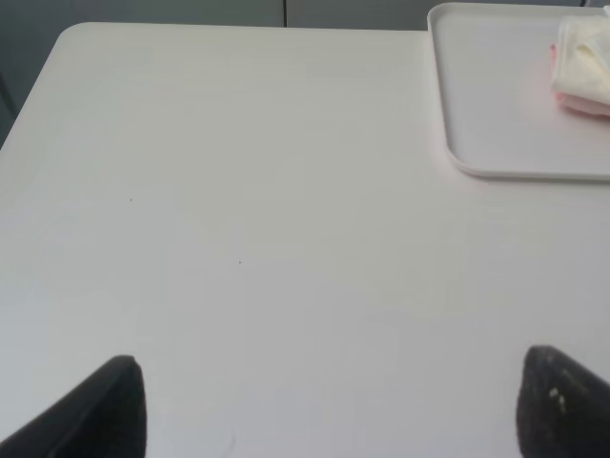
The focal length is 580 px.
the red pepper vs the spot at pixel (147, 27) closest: Not in frame
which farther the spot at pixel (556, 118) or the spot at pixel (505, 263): spot at pixel (556, 118)
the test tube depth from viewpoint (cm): No test tube in this image
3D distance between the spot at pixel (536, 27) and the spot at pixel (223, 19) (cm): 37.1
